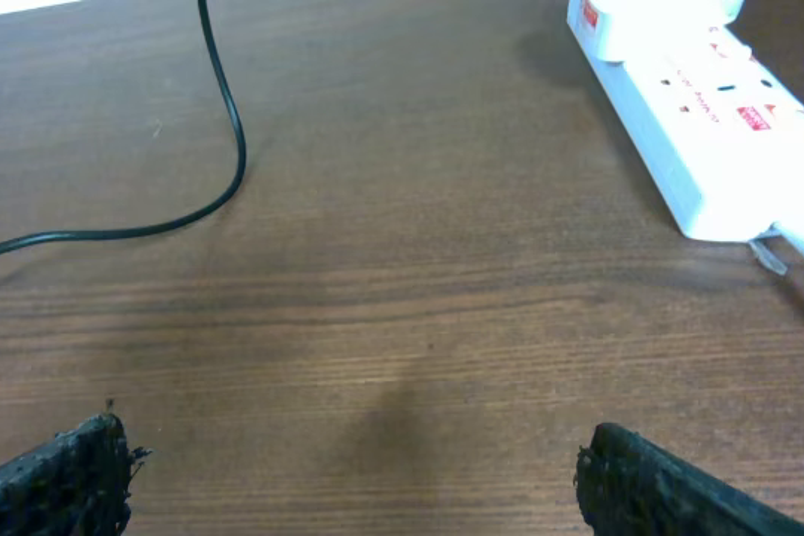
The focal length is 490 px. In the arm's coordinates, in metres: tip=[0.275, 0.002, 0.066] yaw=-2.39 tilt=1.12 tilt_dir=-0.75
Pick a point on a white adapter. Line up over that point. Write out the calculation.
White adapter: at (740, 154)
Going straight down, the gripper lands at: (396, 528)
Offset right in the picture ≈ 0.150 m
Offset up in the picture ≈ 0.128 m
Picture right, in the arm's axes = (cos(yaw), sin(yaw)) = (cos(-2.39), sin(-2.39)) = (-0.731, -0.683)
Picture up, in the arm's axes = (-sin(yaw), cos(yaw)) = (0.683, -0.731)
Move = offset right × picture right + offset up × picture up = 0.150 × (-0.731, -0.683) + 0.128 × (0.683, -0.731) = (-0.022, -0.196) m
Target = tip + move = (0.275, 0.002) + (-0.022, -0.196) = (0.253, -0.194) m
Length of the move = √((-0.022)² + (-0.196)²) = 0.197 m
Lined up before moving (within 0.02 m)? 0.197 ≥ 0.02, so no
